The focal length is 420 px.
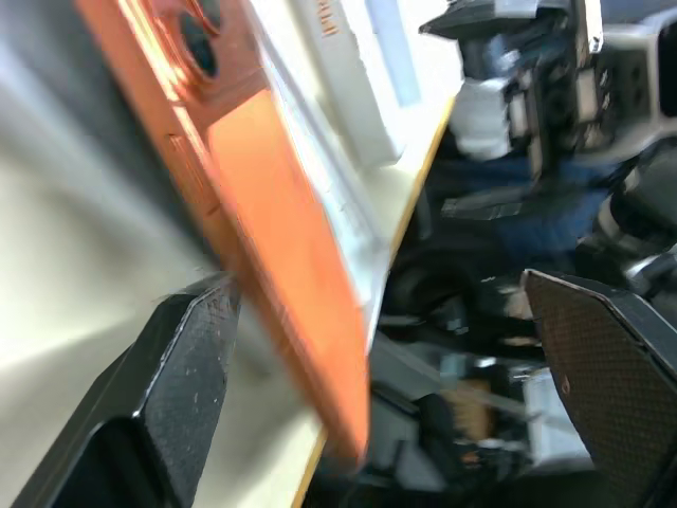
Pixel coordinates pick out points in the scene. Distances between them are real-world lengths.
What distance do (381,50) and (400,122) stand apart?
0.044 m

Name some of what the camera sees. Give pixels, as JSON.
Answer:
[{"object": "phone", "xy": [263, 212]}]

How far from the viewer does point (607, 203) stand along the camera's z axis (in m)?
0.314

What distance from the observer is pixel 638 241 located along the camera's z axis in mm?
311

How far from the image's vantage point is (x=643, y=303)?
0.072 meters

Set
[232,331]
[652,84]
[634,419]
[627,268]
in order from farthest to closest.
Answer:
[627,268], [652,84], [232,331], [634,419]

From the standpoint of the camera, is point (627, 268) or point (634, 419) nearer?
point (634, 419)

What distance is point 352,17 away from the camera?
203 millimetres

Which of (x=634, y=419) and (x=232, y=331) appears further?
(x=232, y=331)

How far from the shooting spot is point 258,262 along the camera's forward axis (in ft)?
0.301

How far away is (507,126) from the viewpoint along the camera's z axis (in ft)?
0.836

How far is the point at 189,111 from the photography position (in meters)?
0.079

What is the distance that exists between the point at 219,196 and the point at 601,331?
0.074 metres

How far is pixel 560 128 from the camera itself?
0.690ft

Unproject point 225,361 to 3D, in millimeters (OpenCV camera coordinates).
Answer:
(-23, 22, 85)

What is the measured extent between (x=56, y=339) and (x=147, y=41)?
0.063 m

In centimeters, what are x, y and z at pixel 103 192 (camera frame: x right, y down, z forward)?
(-5.5, -1.5, 9.6)
